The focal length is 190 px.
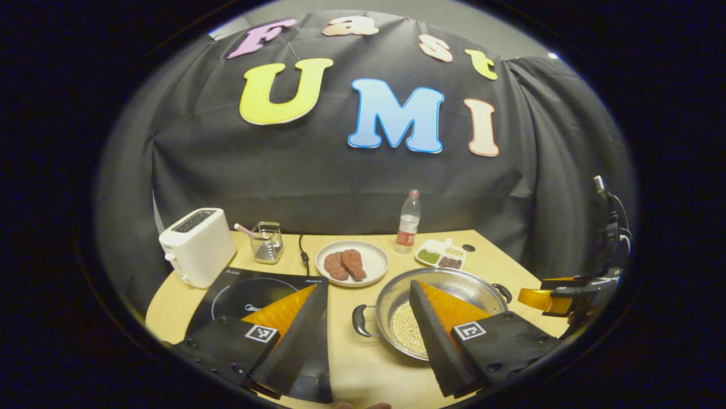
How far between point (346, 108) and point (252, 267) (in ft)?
2.247

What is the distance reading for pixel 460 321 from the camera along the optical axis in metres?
0.076

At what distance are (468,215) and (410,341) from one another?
70.6 centimetres

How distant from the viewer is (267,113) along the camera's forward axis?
0.491 m

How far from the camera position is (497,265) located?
502 mm

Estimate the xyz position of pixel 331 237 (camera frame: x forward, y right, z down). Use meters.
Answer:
(0.697, -0.123, 0.131)

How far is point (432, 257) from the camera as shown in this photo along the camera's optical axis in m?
0.558

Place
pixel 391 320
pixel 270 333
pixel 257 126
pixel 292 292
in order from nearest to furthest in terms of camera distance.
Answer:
pixel 270 333 < pixel 391 320 < pixel 292 292 < pixel 257 126

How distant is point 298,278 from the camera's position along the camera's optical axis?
1.280 ft

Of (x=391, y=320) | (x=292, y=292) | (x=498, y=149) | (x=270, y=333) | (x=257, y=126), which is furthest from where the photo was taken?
(x=498, y=149)

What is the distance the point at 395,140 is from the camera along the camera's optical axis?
2.033 ft

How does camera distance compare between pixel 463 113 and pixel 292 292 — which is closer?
pixel 292 292

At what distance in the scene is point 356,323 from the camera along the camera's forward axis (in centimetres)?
24.6

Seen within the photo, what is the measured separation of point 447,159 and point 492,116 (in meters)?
0.381

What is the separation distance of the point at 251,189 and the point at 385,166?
522mm

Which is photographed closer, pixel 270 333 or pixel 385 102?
pixel 270 333

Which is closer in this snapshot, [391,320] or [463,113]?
[391,320]

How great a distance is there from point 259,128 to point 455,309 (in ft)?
2.372

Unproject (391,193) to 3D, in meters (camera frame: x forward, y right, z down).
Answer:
(0.689, 0.112, -0.065)

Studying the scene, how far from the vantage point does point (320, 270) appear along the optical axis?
0.475 meters

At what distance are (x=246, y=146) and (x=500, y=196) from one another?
45.82 inches

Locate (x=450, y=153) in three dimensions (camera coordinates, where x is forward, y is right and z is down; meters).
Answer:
(0.638, 0.354, -0.252)

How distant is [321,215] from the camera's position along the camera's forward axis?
0.690m
